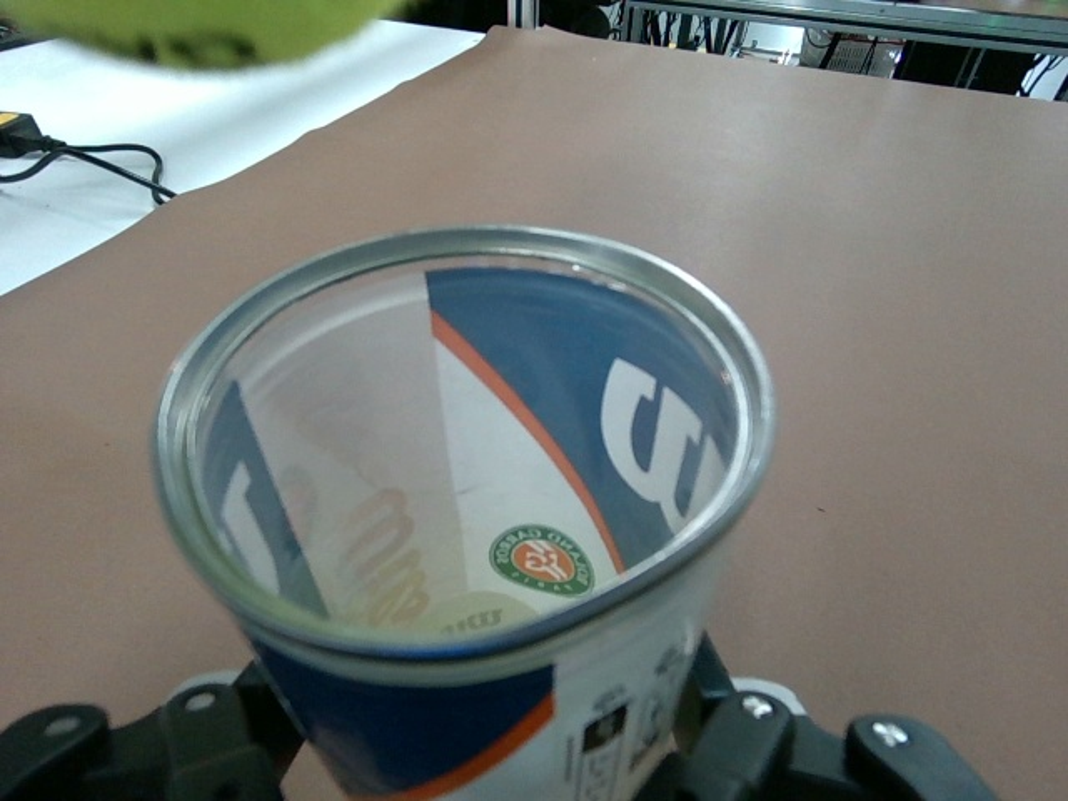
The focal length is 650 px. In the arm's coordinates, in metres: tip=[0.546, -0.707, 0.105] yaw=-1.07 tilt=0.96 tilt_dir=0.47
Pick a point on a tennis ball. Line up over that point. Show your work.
Tennis ball: pixel (194, 34)
Spot straight below the gripper: (503, 798)
Error right in the image ≈ -0.076 m
Error up in the image ≈ 0.094 m
Image right, in the arm's axes = (cos(yaw), sin(yaw)) = (cos(-1.07), sin(-1.07)) = (0.480, -0.877)
Image up, in the arm's axes = (-sin(yaw), cos(yaw)) = (0.877, 0.480)
Move = error right · image right + error up · image up = -0.076 · (0.480, -0.877) + 0.094 · (0.877, 0.480) = (0.046, 0.112) m
Target = tip + move = (0.546, -0.707) + (0.046, 0.112) = (0.592, -0.595) m
Length of the move = √(0.046² + 0.112²) = 0.121 m
Lined up before the move (within 0.02 m)? 0.121 ≥ 0.02, so no
